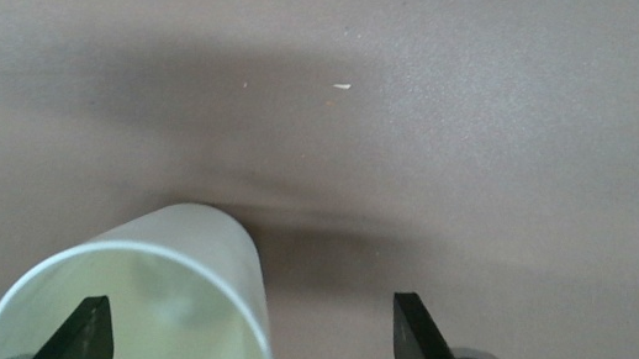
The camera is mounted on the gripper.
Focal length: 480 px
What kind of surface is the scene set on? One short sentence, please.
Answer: It is a plain, smooth, greyish-brown surface with a few tiny specks on it.
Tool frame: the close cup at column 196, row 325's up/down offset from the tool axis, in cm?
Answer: Down: 2.6 cm
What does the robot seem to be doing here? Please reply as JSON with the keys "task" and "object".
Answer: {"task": "reaching for or gripping an object", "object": "pale cup-like container"}
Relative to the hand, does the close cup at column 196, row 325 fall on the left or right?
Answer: Left
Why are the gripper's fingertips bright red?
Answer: They aren't red; they're black.
